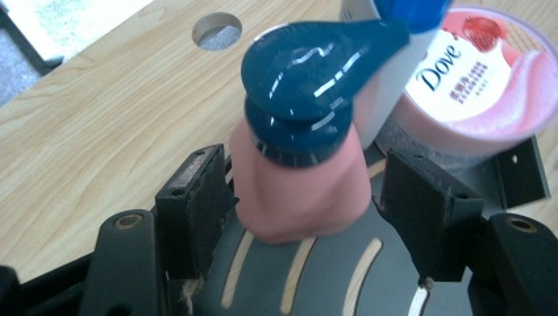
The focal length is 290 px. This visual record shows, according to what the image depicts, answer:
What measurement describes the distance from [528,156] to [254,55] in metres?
0.194

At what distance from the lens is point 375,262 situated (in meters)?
0.194

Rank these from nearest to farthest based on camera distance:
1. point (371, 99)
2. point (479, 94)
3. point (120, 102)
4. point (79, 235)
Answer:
point (371, 99), point (479, 94), point (79, 235), point (120, 102)

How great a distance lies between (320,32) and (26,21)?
1.518m

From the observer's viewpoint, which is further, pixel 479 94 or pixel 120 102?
pixel 120 102

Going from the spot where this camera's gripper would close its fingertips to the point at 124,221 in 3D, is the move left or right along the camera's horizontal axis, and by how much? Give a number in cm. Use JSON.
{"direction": "left", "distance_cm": 4.7}

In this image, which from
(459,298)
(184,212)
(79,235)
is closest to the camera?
(184,212)

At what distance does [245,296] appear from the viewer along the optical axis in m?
0.190

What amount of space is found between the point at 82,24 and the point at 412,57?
4.638ft

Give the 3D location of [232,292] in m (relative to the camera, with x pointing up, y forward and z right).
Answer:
(-0.090, 0.191, -0.032)

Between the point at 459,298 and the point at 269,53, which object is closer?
the point at 269,53

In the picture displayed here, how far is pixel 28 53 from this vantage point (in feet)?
3.585

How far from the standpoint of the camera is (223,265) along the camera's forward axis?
19.7cm

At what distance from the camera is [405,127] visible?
6.92 inches

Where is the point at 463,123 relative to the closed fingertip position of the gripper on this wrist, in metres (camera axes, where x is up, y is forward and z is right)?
(0.026, 0.040, 0.090)

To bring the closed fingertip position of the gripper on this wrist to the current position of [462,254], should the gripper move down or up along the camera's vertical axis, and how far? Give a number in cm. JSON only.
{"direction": "down", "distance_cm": 1.8}

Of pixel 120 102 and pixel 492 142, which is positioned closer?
pixel 492 142

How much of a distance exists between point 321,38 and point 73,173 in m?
0.238

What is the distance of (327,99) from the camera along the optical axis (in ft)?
0.298

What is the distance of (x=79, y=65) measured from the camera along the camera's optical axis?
10.82 inches

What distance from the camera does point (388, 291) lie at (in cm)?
18.7

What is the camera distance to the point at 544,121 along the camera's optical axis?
151 millimetres

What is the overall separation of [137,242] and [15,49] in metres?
1.508

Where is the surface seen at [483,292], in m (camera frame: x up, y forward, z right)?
(-0.031, 0.066, 0.047)

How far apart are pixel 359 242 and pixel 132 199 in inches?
6.87

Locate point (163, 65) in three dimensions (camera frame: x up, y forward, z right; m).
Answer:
(0.088, 0.269, -0.109)

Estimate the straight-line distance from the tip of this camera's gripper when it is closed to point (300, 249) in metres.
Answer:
0.103
